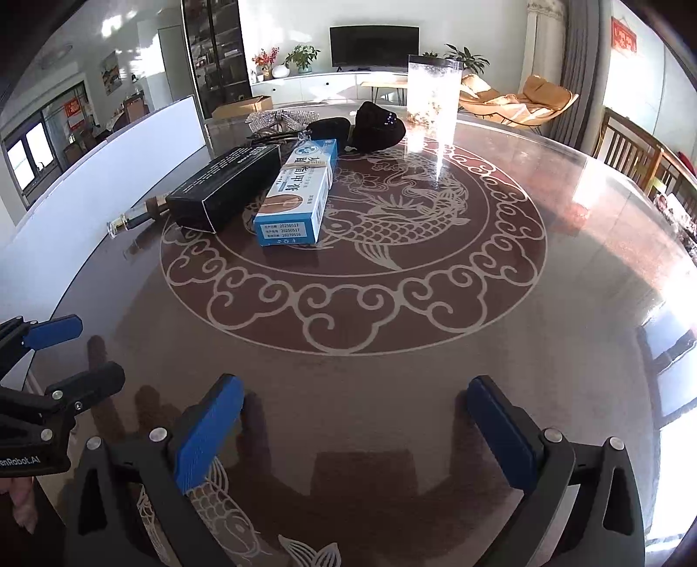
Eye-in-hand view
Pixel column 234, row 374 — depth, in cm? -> Approximately 12.3 cm.
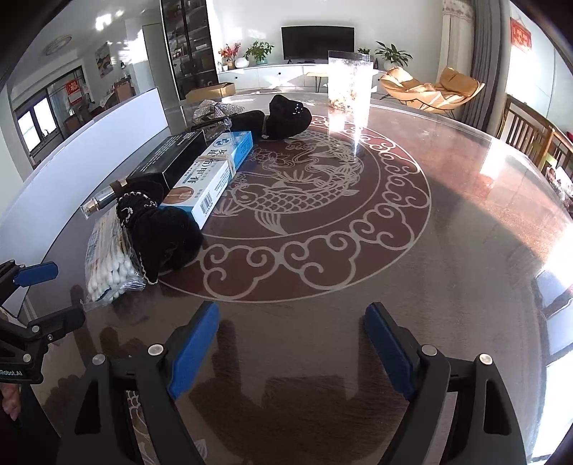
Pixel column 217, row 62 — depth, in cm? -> Approximately 214.7 cm.
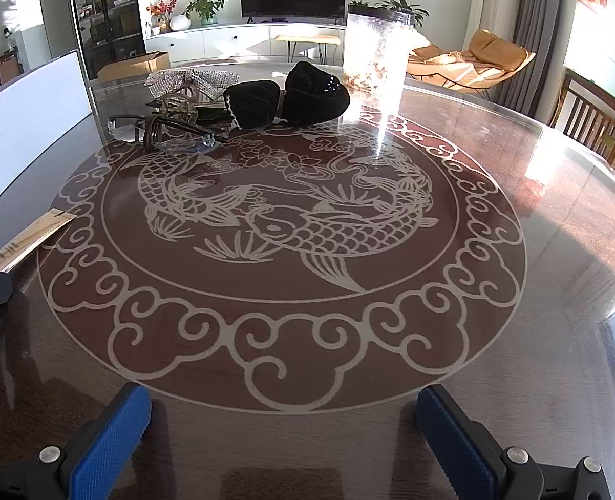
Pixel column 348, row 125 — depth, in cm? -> Approximately 28.1 cm.
